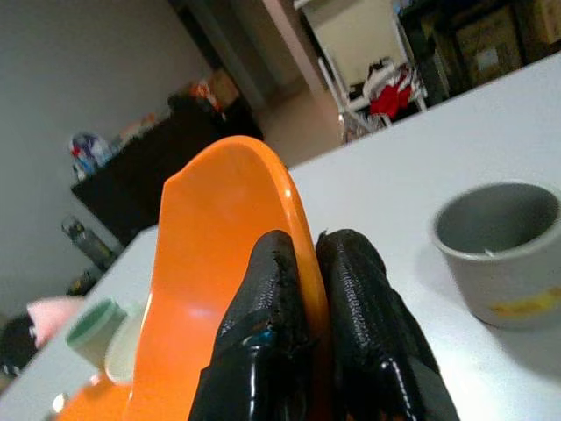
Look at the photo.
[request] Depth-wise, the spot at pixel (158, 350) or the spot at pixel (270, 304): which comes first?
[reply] The spot at pixel (270, 304)
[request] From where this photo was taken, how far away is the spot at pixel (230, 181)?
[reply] About 14.5 cm
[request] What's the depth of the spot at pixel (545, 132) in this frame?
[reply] About 39.8 cm
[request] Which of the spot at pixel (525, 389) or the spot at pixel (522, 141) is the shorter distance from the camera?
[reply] The spot at pixel (525, 389)
